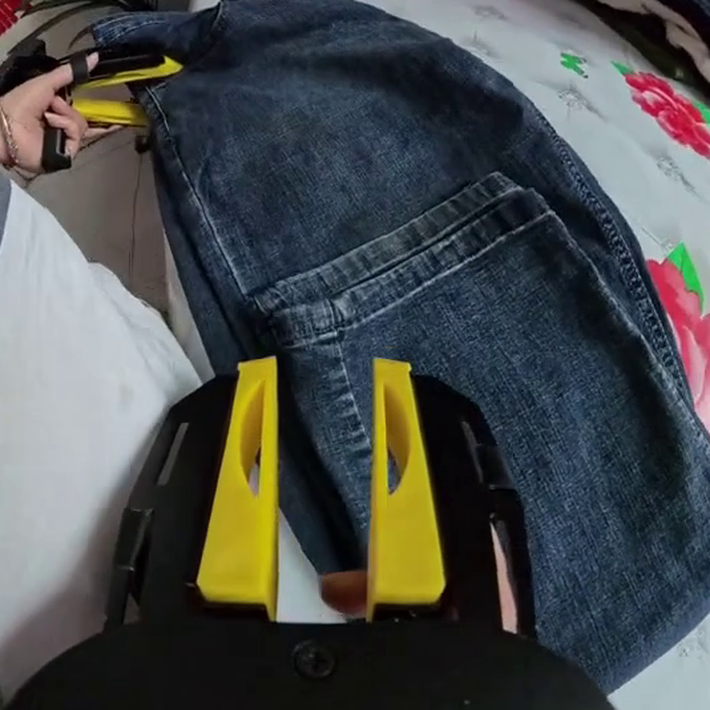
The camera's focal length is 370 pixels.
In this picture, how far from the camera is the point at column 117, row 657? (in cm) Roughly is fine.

4 cm

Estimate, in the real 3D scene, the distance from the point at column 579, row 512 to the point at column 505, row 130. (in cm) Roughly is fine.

28 cm

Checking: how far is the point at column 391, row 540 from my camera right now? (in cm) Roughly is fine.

7 cm

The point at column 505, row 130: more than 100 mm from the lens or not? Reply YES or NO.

YES

